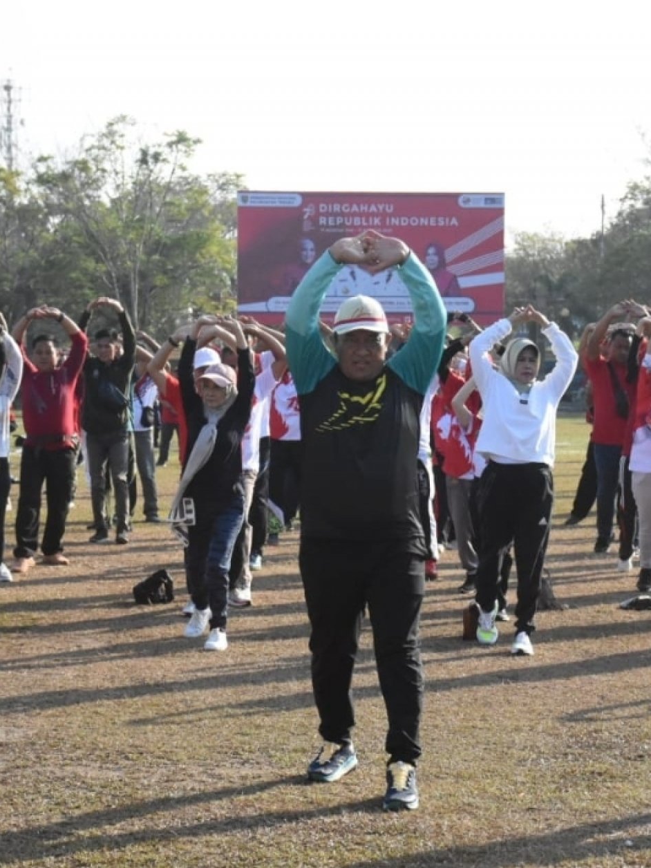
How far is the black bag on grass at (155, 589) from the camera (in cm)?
1192.2
